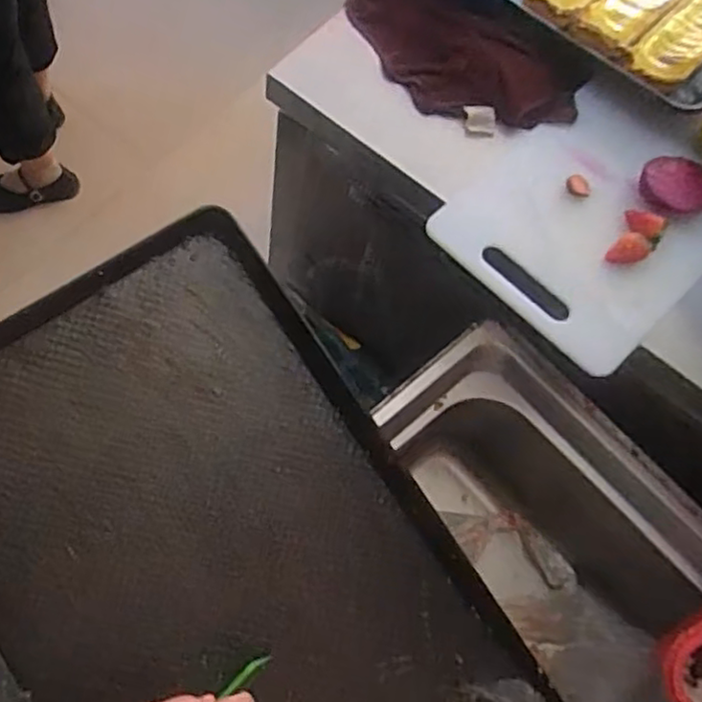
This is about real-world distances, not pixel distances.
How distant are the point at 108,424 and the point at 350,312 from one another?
1.587 feet

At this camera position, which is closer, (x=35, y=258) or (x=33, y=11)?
(x=33, y=11)

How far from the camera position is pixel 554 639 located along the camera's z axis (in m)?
0.81

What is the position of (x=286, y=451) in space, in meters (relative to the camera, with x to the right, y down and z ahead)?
(-0.067, 0.096, 0.637)

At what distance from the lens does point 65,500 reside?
22.84 inches

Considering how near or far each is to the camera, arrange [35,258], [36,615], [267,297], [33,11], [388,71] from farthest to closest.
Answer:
1. [35,258]
2. [33,11]
3. [388,71]
4. [267,297]
5. [36,615]

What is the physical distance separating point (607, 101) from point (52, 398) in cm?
61.8

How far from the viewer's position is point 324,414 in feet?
2.14

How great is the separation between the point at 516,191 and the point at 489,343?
0.16 metres

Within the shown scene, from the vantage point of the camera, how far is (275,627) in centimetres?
61.8

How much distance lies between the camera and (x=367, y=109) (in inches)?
28.38

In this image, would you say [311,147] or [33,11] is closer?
[311,147]

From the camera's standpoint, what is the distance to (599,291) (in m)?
0.66

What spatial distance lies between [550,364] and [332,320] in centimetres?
39.0

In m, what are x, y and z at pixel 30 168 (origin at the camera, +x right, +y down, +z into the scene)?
(-0.736, -0.417, 1.406)

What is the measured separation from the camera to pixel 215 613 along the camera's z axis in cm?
60.2

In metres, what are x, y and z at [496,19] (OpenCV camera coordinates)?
(0.141, -0.342, 0.720)

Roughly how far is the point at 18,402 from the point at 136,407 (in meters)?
0.11

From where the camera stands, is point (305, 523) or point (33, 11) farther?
point (33, 11)

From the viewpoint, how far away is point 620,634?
79.4 centimetres

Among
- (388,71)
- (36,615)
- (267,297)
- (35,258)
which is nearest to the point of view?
(36,615)

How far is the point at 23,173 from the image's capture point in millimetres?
1424

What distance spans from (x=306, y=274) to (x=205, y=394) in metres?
0.41
